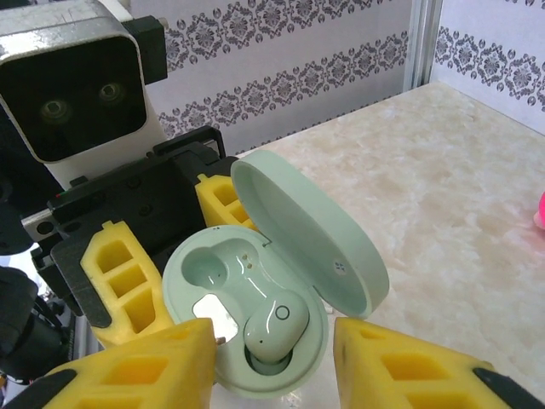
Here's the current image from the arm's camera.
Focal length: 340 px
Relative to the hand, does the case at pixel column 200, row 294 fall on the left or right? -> left
